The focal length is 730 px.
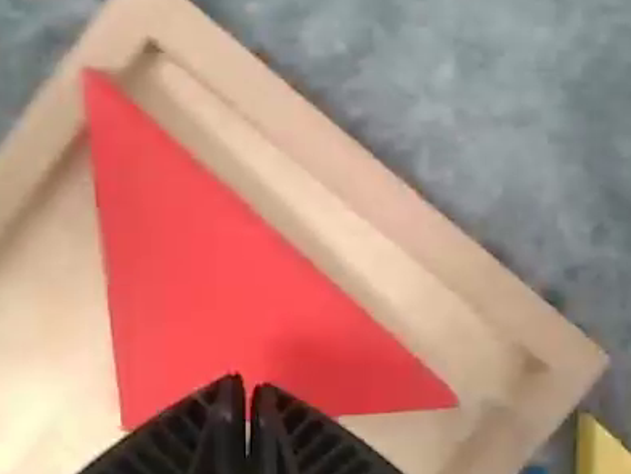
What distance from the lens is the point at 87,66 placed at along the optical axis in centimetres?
13.6

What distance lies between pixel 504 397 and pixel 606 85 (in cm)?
6.7

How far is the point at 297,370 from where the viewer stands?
147 millimetres

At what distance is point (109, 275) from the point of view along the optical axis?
139mm

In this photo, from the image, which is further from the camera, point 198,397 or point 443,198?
point 443,198

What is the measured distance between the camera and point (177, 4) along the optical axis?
0.441ft

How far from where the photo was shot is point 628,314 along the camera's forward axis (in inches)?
6.30

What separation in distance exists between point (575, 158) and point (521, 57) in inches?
0.93

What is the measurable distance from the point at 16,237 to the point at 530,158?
10.4 cm

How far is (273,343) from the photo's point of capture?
146 millimetres

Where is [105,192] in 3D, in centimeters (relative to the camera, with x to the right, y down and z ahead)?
(-3.9, -0.8, 13.6)

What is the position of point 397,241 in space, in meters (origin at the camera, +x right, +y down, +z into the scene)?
(0.016, 0.001, 0.143)

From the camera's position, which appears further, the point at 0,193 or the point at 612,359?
the point at 612,359

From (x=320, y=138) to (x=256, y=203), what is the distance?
19mm

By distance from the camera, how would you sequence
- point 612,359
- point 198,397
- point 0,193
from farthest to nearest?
point 612,359, point 0,193, point 198,397

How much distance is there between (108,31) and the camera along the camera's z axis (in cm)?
13.5

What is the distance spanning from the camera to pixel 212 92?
14.2 centimetres

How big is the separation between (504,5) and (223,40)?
2.23 inches

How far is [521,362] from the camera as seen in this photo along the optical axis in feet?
0.501

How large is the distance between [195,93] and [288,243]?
0.034 metres

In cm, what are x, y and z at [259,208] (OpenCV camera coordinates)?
(-1.1, -0.6, 14.6)

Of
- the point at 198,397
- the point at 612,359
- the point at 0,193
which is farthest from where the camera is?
the point at 612,359

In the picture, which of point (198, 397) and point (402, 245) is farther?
point (402, 245)
